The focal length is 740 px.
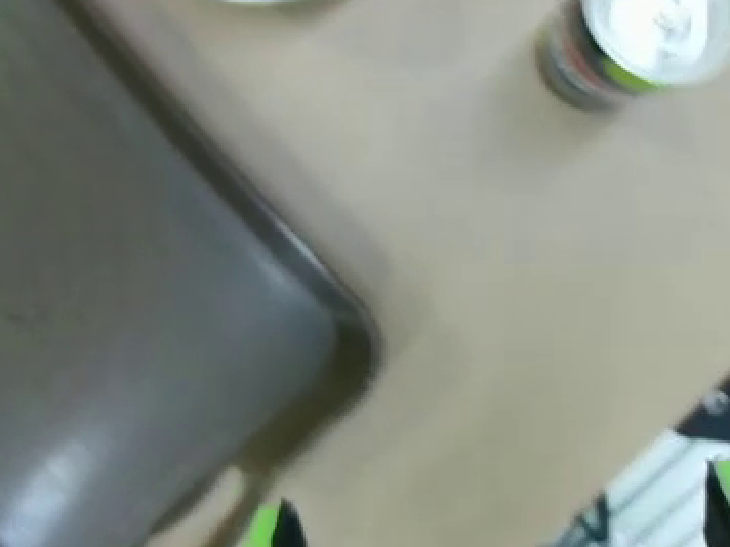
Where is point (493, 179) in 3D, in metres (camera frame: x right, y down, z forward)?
(0.056, -0.041, 0.321)

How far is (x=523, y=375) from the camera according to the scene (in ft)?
1.102

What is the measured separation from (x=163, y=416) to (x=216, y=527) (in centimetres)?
6.1

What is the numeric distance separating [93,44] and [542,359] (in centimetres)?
25.1

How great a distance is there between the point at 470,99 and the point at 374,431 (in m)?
0.158

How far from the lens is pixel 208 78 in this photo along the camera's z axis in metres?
0.319

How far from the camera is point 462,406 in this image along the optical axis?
34.1cm

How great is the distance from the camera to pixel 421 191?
32.6 cm

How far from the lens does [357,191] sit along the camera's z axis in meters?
0.327

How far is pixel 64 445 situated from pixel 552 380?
23.6 centimetres

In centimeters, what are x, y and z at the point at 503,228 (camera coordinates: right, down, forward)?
(6.1, -2.0, 32.5)

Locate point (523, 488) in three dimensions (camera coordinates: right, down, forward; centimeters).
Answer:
(7.5, 10.5, 34.4)

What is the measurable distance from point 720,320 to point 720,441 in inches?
7.91

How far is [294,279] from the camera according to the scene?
13.00 inches

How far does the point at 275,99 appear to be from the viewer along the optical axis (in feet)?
1.052

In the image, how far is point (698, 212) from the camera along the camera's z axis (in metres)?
0.314

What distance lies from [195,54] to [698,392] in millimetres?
281

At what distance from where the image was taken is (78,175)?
0.323 meters
